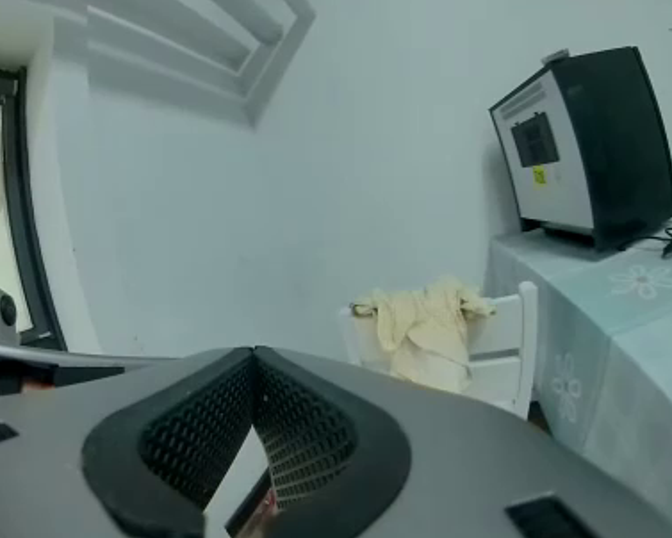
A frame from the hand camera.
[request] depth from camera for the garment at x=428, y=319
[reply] 17.9 inches
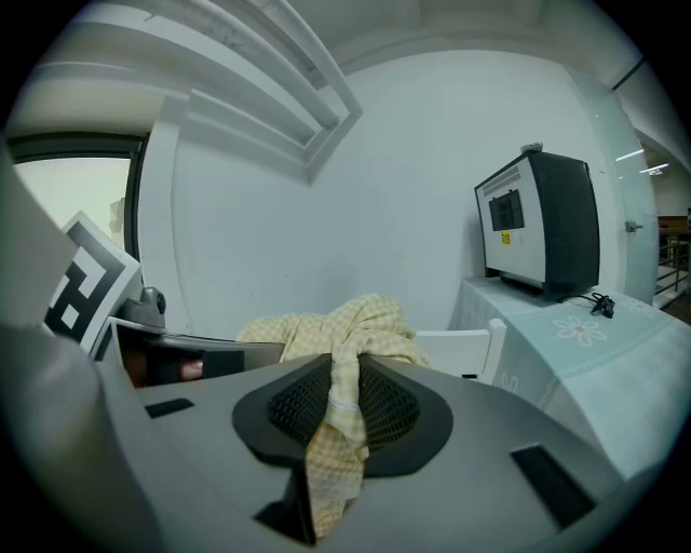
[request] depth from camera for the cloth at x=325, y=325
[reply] 4.7 inches
